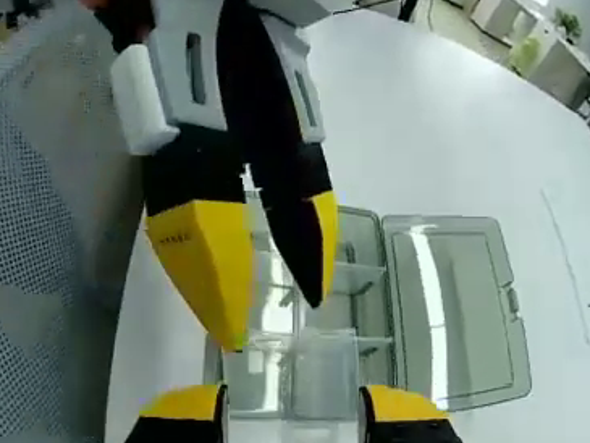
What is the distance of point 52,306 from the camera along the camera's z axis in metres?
0.197

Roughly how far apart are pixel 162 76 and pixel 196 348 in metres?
0.206

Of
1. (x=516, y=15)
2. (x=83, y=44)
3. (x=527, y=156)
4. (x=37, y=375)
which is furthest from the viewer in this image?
(x=516, y=15)

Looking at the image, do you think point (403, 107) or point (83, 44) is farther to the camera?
point (403, 107)

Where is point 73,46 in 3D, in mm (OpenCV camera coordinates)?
(-176, -144, 205)

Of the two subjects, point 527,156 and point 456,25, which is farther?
point 456,25

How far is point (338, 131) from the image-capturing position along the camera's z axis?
0.397 meters

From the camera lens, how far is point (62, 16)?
0.614 feet

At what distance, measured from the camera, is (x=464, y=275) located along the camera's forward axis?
26.4 centimetres

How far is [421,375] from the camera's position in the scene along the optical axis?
220 mm

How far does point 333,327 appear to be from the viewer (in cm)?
26.3

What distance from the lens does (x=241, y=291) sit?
0.088 meters

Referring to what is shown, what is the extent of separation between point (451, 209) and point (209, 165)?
36.2 cm

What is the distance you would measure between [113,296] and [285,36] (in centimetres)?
22.9

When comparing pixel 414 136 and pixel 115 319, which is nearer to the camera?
pixel 115 319

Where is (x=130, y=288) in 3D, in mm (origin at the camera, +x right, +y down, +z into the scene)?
(-129, 52, 242)

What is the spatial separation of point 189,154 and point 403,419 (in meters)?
0.090

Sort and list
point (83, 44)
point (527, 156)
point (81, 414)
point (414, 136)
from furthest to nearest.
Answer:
point (527, 156), point (414, 136), point (83, 44), point (81, 414)

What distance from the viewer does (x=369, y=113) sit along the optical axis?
434 mm

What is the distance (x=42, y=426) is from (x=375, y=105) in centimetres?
51.0

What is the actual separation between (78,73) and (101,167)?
0.085 metres

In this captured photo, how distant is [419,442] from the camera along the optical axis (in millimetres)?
66

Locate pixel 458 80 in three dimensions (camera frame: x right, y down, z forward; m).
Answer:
(0.336, -0.292, 0.601)
